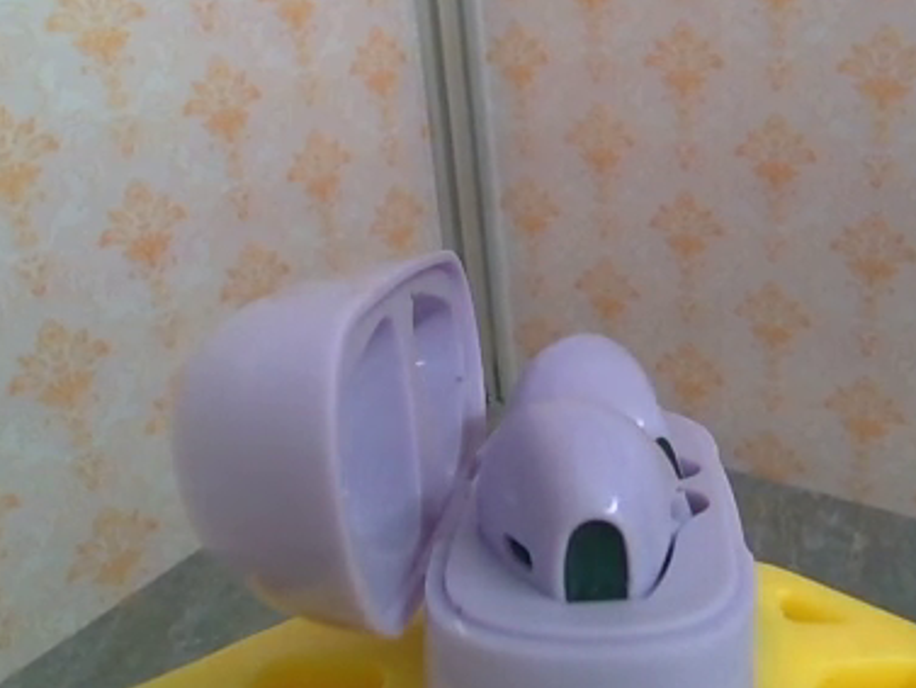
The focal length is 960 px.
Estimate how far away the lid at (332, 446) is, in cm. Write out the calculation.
Physical span ≈ 2.2 cm
Opposite edges: (312, 286), (355, 626)
Apparent span = √((355 - 312)² + (626 - 286)²) = 343 px
Distance = focal length × physical span / apparent span = 960 × 2.2 / 343 = 6.2 cm
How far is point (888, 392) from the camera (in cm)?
67.6
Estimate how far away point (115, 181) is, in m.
0.555
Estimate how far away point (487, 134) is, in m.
0.781
